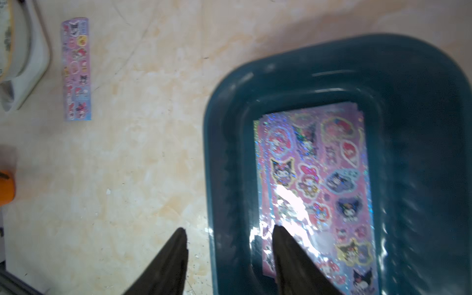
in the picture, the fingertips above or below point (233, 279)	Above.
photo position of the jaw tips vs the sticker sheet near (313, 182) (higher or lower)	Lower.
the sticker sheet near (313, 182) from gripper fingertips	10.6 cm.
